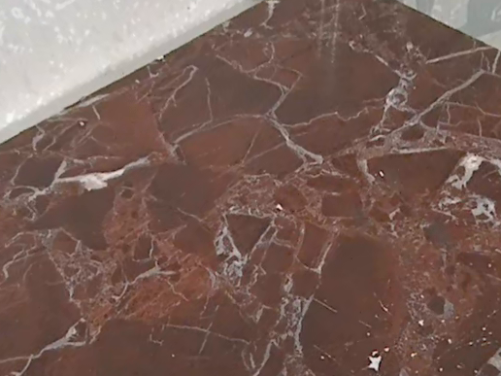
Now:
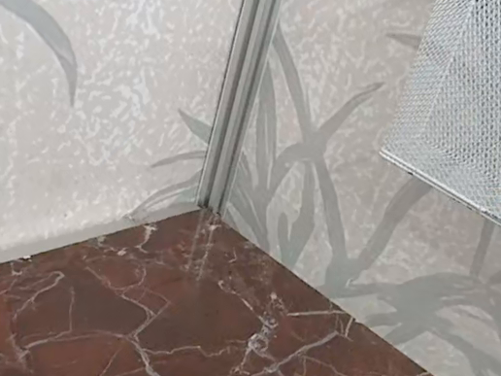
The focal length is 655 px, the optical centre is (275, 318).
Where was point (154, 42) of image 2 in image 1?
out of view
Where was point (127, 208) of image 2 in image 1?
out of view
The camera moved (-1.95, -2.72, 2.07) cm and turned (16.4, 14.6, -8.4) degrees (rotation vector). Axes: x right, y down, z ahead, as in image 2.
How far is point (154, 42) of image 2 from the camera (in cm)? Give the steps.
In image 1: out of view, so can't triangulate
Estimated depth ≈ 72.8 cm
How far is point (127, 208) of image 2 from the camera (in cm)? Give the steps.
In image 1: out of view, so can't triangulate
Estimated depth ≈ 81.9 cm
